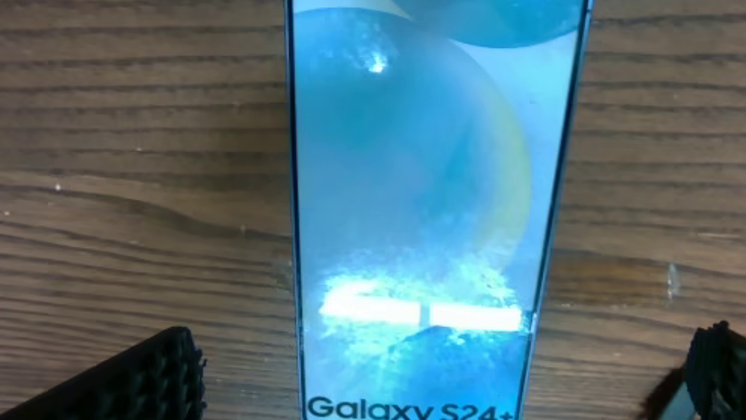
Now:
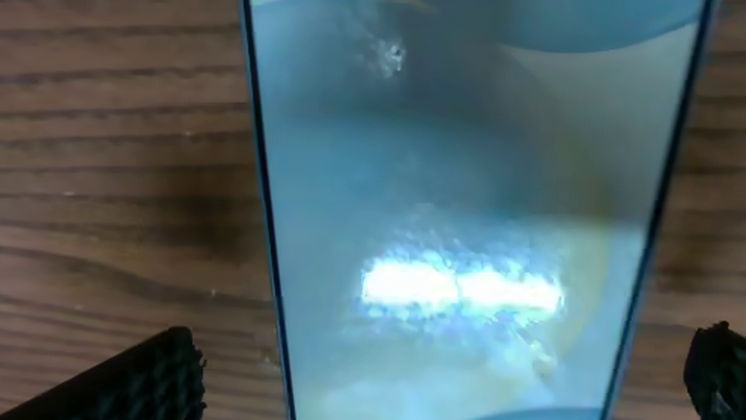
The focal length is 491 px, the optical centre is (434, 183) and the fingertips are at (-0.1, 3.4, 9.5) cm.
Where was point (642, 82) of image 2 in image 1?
[546, 68]
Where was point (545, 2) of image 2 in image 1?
[483, 16]
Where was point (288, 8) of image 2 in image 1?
[317, 16]
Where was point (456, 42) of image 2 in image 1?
[428, 41]
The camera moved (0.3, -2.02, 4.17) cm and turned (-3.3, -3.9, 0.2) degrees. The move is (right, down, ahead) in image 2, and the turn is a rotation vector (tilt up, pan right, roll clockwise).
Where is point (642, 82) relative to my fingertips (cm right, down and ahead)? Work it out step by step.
Match in image 1: (546, 68)
Lens distortion: small
Without the rotation = (546, 68) rotated by (3.3, 3.9, -0.2) degrees = (583, 35)
Disparity in x = 583 − 642 = -59 px
Pixels from centre = 583 − 434 = 149 px
Depth = (focal length × move right − pixels from centre × move ahead) / disparity = (491 × 0.3 − 149 × 4.17) / (-59) = (147.3 − 621.33) / (-59) = -474.03 / (-59) = 8.0 cm
Right of the camera = (x − centre x) × depth / focal length = (642 − 434) × 8.0 / 491 = 3.4 cm
Down from the camera = (y − centre y) × depth / focal length = (82 − 183) × 8.0 / 491 = -1.6 cm
From the fingertips = (right, down, depth) − fingertips = (3.4, -1.6, 8.0) − (-0.1, 3.4, 9.5) = (3.5, -5.0, -1.5) cm
If I closed now, would that point be between the fingertips? no
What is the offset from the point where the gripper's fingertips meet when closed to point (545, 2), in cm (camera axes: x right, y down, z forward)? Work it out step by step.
Match in image 1: (483, 16)
Lens distortion: small
Without the rotation = (483, 16) rotated by (3.3, 3.9, -0.2) degrees = (518, -18)
Disparity in x = 518 − 545 = -27 px
Pixels from centre = 518 − 434 = 84 px
Depth = (focal length × move right − pixels from centre × move ahead) / disparity = (491 × 0.3 − 84 × 4.17) / (-27) = (147.3 − 350.28) / (-27) = -202.98 / (-27) = 7.5 cm
Right of the camera = (x − centre x) × depth / focal length = (545 − 434) × 7.5 / 491 = 1.7 cm
Down from the camera = (y − centre y) × depth / focal length = (2 − 183) × 7.5 / 491 = -2.8 cm
From the fingertips = (right, down, depth) − fingertips = (1.7, -2.8, 7.5) − (-0.1, 3.4, 9.5) = (1.8, -6.2, -2.0) cm
If I closed now, would that point be between the fingertips? no
